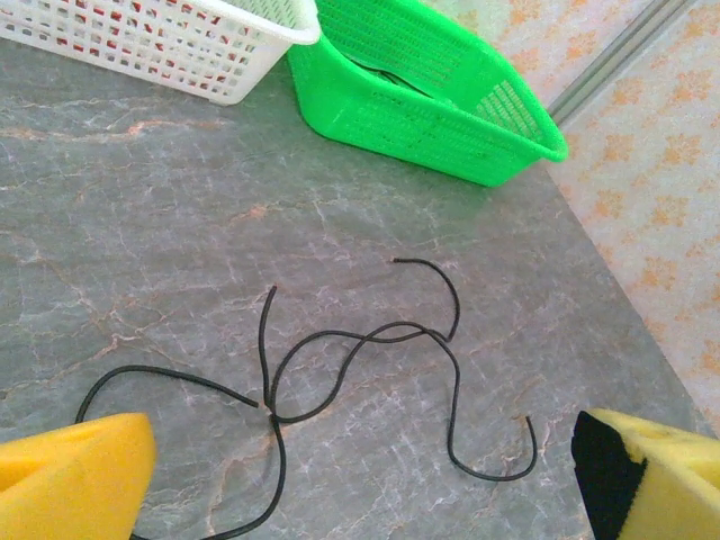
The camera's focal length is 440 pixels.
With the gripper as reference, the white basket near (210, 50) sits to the left.
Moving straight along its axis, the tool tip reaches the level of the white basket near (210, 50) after 0.32 meters.
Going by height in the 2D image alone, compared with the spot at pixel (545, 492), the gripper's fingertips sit higher.
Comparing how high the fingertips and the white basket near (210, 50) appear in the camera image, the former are lower.
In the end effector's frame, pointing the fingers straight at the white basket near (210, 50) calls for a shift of 0.12 meters to the left and 0.08 meters up.
